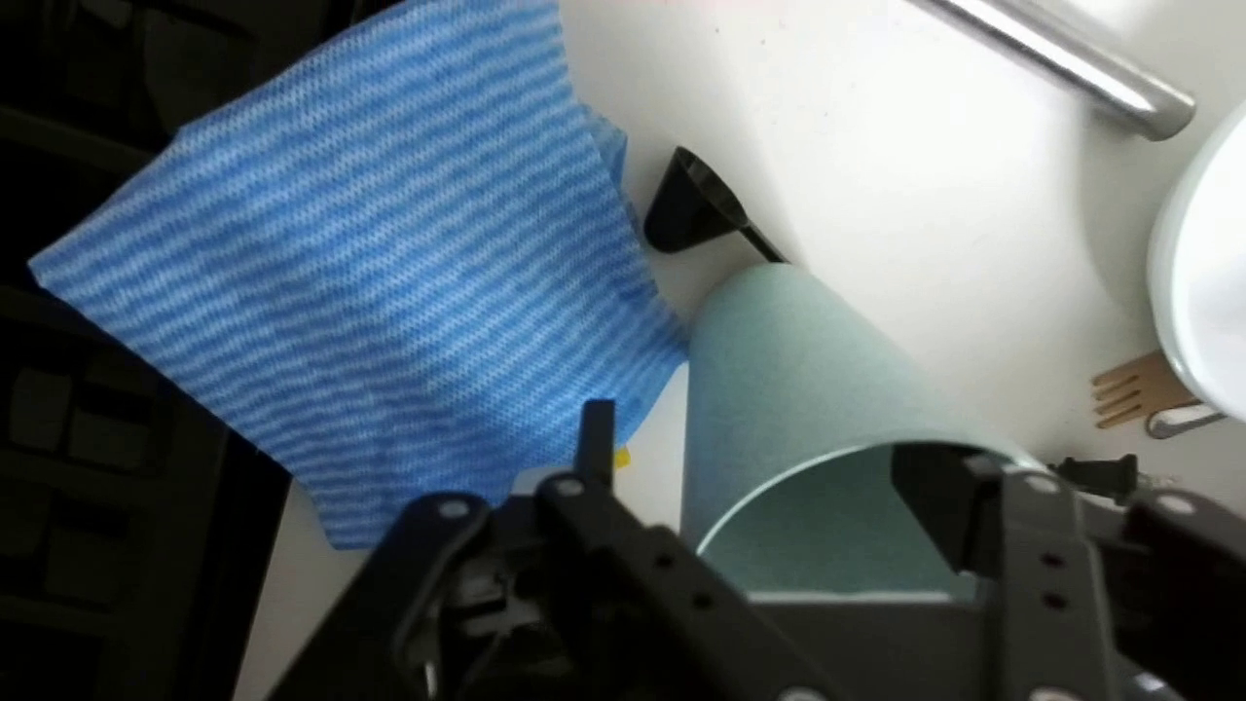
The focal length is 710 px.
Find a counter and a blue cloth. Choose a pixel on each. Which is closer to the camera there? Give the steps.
Counter: at (924, 243), depth ~ 27.4 cm
Blue cloth: at (389, 253), depth ~ 19.4 cm
Compare the depths: 19.4 < 27.4
Closer to the camera: blue cloth
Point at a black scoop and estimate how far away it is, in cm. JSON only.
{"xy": [689, 210], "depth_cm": 25.0}
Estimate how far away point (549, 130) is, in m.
0.222
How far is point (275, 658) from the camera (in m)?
0.290
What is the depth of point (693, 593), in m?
0.088
